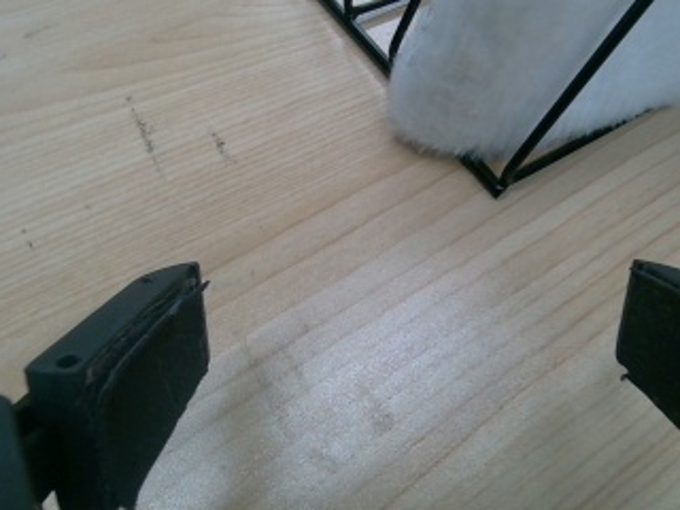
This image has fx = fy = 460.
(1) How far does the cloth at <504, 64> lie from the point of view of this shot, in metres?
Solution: 0.110 metres
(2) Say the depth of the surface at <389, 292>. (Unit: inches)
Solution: 5.1 inches
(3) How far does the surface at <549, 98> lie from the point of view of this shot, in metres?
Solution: 0.120 metres
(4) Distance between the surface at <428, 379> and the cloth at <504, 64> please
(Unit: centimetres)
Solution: 8.0 centimetres
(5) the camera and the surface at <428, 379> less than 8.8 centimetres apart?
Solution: no
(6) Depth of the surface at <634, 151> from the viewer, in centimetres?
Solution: 14.8 centimetres
